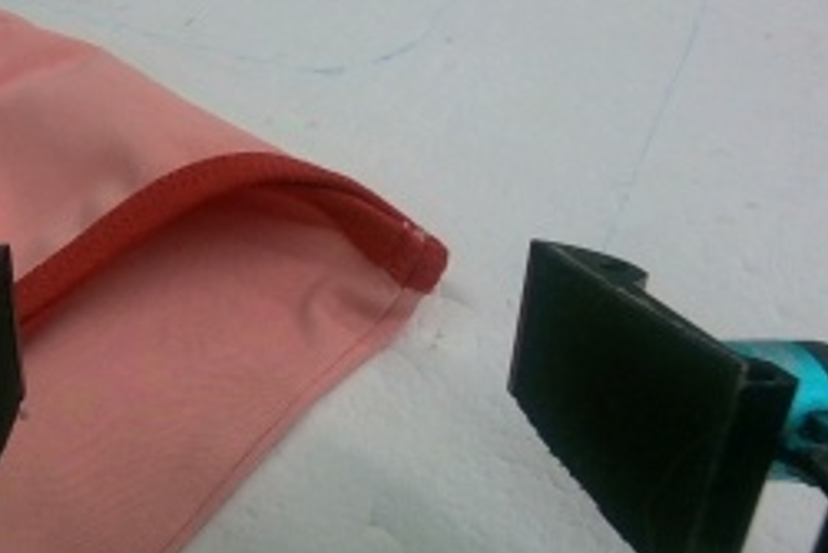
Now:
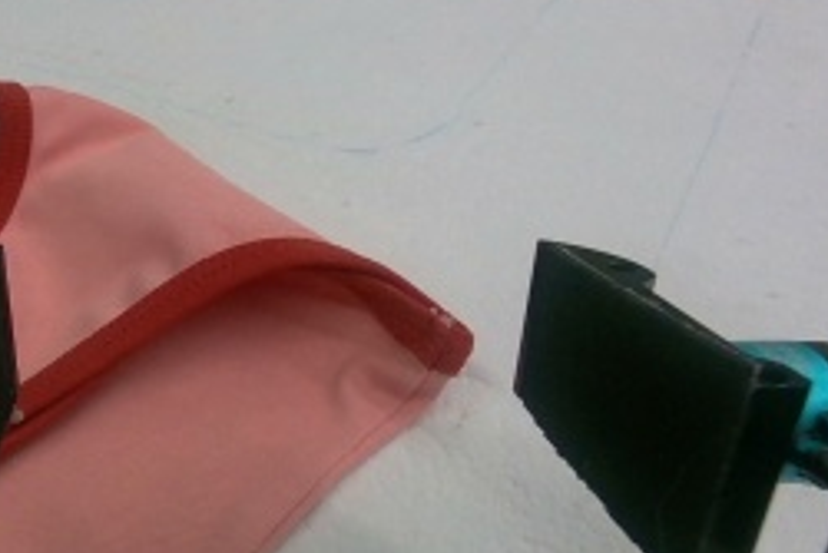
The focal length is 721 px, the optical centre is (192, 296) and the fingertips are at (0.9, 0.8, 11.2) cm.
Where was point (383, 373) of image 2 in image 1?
[354, 293]
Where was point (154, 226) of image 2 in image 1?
[108, 146]
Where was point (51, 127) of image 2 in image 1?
out of view
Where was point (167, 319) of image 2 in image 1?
[124, 243]
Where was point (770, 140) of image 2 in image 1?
[747, 51]
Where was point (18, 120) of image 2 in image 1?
out of view
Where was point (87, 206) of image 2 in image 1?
[38, 130]
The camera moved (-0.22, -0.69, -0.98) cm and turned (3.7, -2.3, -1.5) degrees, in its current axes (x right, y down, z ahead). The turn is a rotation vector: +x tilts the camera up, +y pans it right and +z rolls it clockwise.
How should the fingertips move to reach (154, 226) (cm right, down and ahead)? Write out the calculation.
In image 1: (108, 146)
Lens distortion: small
Corrected for the turn = (108, 146) rotated by (-3.7, 2.3, 1.5) degrees = (141, 193)
Disparity in y = 193 - 226 = -33 px
Pixels from centre = 193 - 296 = -103 px
Depth = (focal length * move down - pixels from centre * move ahead) / disparity = (721 * (-0.69) - (-103) * (-0.98)) / (-33) = (-497.49 - 100.94) / (-33) = -598.43 / (-33) = 18.1 cm
Right of the camera = (x - centre x) * depth / focal length = (154 - 192) * 18.1 / 721 = -1.0 cm
Down from the camera = (y - centre y) * depth / focal length = (226 - 296) * 18.1 / 721 = -1.8 cm
Offset = (right, down, depth) - fingertips = (-1.0, -1.8, 18.1) - (0.9, 0.8, 11.2) = (-1.9, -2.6, 6.9) cm
Would closing now pinch that exact spot? no
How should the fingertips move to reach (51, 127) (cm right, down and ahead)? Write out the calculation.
In image 1: out of view, so can't triangulate
Depth: about 21.3 cm
Right of the camera = (x - centre x) * depth / focal length = (51 - 192) * 21.3 / 721 = -4.2 cm
Down from the camera = (y - centre y) * depth / focal length = (127 - 296) * 21.3 / 721 = -5.0 cm
Offset = (right, down, depth) - fingertips = (-4.2, -5.0, 21.3) - (0.9, 0.8, 11.2) = (-5.1, -5.8, 10.1) cm
Would closing now pinch that exact spot? no
